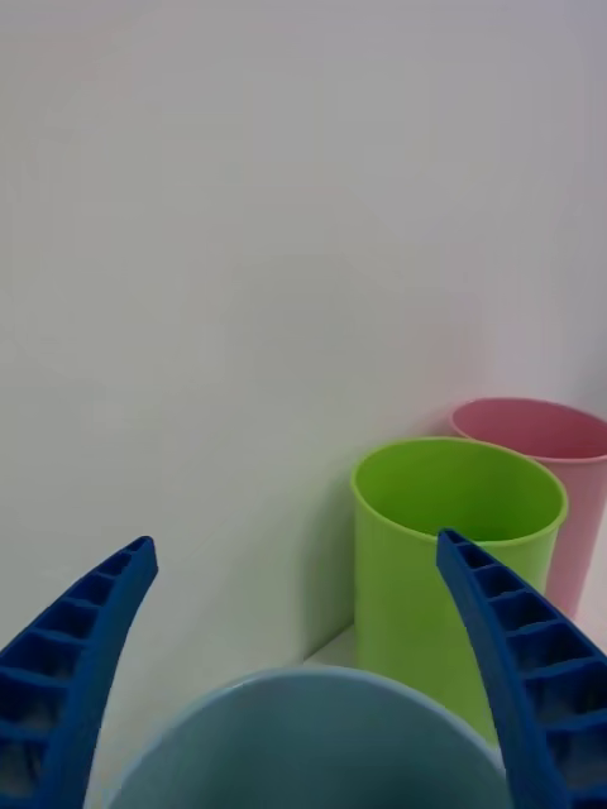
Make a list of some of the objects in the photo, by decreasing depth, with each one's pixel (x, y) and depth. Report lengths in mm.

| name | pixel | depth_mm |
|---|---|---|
| pink cup | [572, 443] | 539 |
| green cup | [410, 630] | 371 |
| light blue cup | [321, 737] | 240 |

